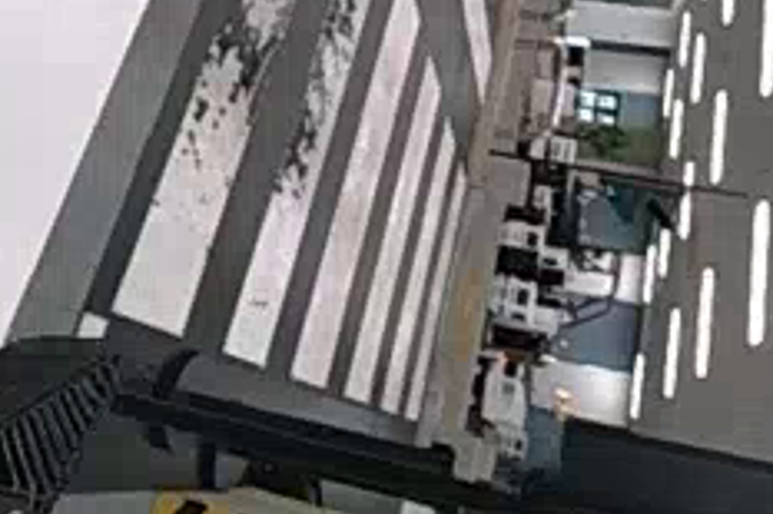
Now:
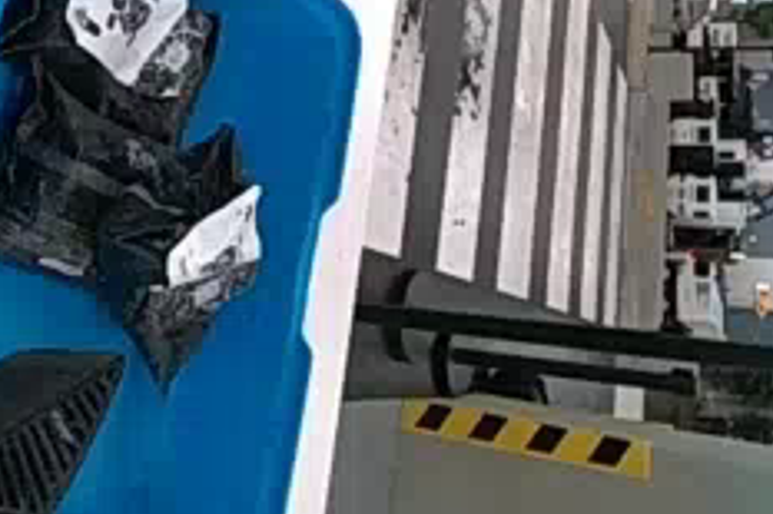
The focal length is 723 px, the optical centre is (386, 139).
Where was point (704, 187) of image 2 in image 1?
[525, 290]
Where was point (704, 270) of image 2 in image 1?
[512, 371]
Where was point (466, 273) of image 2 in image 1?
[258, 358]
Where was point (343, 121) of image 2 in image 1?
out of view
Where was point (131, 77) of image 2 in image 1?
out of view
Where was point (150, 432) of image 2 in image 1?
out of view
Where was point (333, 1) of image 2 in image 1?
out of view
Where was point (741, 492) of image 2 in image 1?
out of view
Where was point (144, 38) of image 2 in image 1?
out of view
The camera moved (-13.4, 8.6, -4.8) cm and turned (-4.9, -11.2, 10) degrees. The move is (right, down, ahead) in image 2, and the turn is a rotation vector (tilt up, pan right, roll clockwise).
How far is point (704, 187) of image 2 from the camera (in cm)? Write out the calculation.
Match in image 1: (525, 290)
Lens distortion: small
Without the rotation = (525, 290) rotated by (4.9, 11.2, -10) degrees = (696, 194)
Shift in x = 696 − 704 = -8 px, too small to triangulate
Estimated depth ≈ 909.3 cm
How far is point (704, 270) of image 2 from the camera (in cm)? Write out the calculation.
Match in image 1: (512, 371)
Lens distortion: small
Without the rotation = (512, 371) rotated by (4.9, 11.2, -10) degrees = (695, 278)
Shift in x = 695 − 704 = -9 px, too small to triangulate
Estimated depth ≈ 893.0 cm
